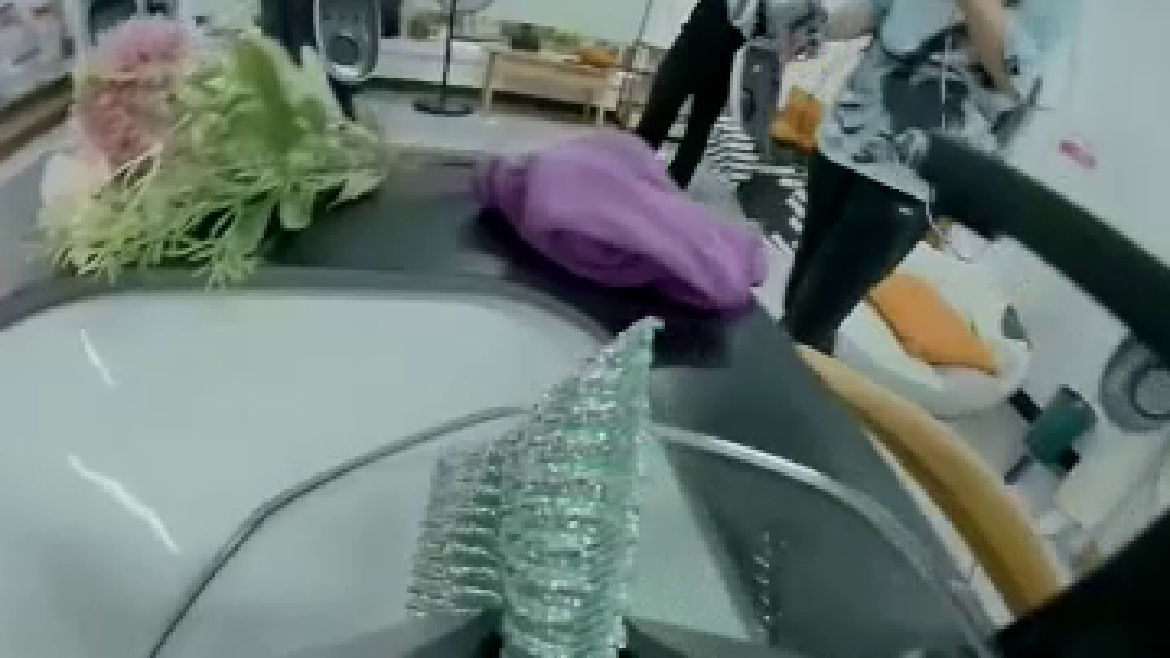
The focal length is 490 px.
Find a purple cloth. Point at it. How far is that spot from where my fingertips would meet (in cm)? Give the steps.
Where the fingertips would meet: at (531, 605), depth ≈ 10.7 cm
Purple cloth: at (627, 219), depth ≈ 21.3 cm
Forward = object depth − fingertip depth = 21.3 − 10.7 = 10.6 cm
Right of the fingertips ≈ 3.7 cm
Down from the fingertips ≈ -12.3 cm
Straight-line distance = √(forward² + right² + down²) = √(10.6² + 3.7² + (-12.3)²) = 16.7 cm
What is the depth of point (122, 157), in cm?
15.7
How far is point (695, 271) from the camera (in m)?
0.22
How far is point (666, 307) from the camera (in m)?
0.23
